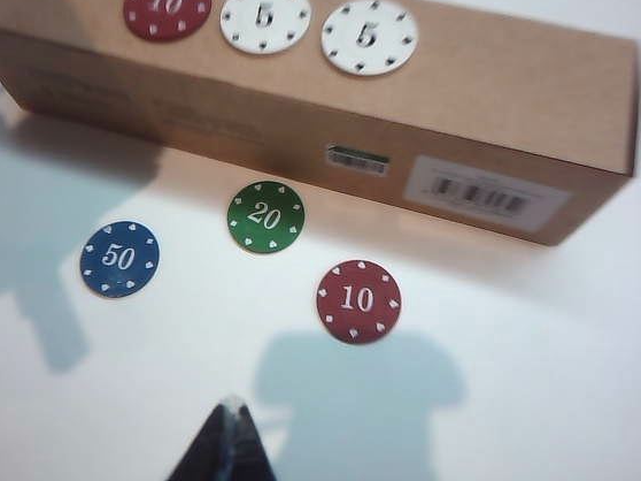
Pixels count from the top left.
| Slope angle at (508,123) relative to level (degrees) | 0 |
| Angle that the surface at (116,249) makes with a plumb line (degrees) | 89 |
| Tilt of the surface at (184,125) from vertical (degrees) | 2 |
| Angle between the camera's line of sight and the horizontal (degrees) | 70 |
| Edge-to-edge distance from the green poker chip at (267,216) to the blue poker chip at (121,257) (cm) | 3.6 |
